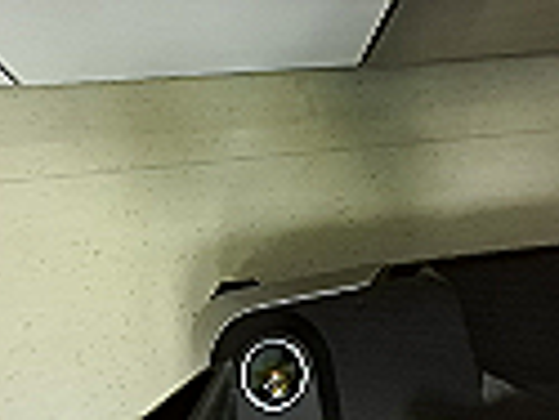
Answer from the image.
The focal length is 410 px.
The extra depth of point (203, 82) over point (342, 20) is 6.0 in.
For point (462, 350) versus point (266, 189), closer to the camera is point (462, 350).
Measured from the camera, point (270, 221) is 25.5 in away.
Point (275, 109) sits 27.0 in from the camera.
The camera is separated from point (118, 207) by 24.9 in.
